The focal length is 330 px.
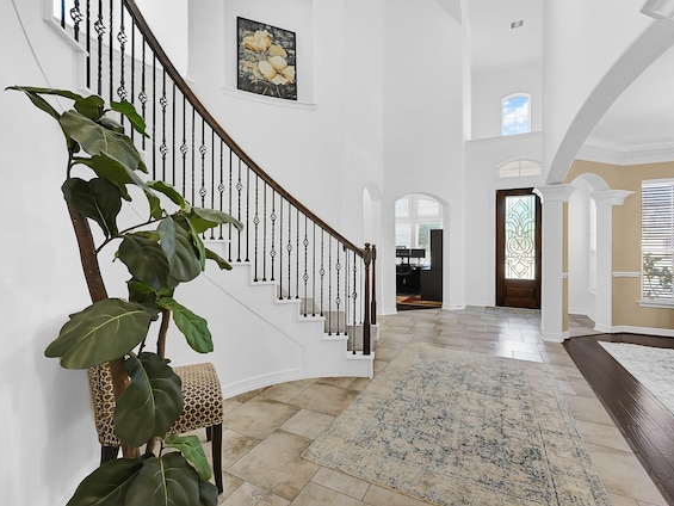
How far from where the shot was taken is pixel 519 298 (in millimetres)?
6816

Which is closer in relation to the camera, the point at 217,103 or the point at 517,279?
the point at 217,103

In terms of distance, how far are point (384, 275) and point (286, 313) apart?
3.57 metres

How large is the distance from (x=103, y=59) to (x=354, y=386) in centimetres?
344

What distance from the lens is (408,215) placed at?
422 inches

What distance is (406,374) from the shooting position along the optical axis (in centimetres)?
334

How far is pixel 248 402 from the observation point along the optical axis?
2739mm

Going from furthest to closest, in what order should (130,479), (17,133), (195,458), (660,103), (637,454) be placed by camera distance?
(660,103)
(637,454)
(17,133)
(195,458)
(130,479)

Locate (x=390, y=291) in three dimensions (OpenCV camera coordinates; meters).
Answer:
(1.05, 0.75, 6.43)

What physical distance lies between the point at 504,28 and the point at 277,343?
7.74 meters

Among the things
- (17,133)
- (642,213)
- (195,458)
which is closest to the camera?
(195,458)

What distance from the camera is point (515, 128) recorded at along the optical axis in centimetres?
808

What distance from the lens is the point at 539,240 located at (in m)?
6.65

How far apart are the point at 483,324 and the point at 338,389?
352cm

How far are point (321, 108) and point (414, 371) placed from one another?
11.6 ft

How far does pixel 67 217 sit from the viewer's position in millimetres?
1646

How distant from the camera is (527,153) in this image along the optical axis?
6.61 metres

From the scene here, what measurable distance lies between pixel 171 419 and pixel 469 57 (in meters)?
9.12

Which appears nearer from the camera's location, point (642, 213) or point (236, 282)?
point (236, 282)

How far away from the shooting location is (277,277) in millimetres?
4178

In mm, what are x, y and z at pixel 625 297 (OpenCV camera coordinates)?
(4453, 690, 5005)

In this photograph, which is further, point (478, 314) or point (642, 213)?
point (478, 314)

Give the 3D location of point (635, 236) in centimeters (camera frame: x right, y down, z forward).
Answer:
(456, -24, 495)
